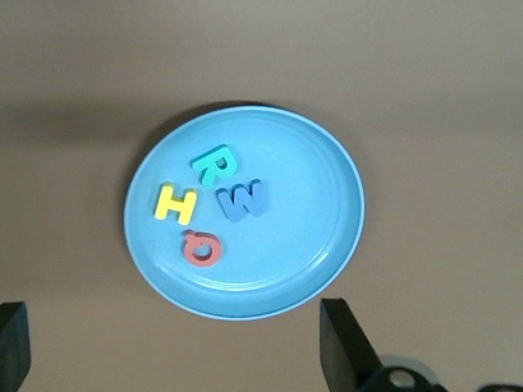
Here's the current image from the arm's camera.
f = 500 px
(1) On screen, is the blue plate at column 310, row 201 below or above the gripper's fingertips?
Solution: In the picture, the blue plate at column 310, row 201 is above the gripper's fingertips.
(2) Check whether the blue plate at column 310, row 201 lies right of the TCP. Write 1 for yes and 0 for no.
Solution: 1
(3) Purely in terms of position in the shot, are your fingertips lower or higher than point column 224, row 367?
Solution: The fingertips are higher in the shot.
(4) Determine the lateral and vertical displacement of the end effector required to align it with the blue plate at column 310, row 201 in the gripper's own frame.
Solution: Move 9.9 centimeters to the right and 3.3 centimeters down.
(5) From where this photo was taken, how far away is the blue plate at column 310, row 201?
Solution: Close to 42.1 centimeters.
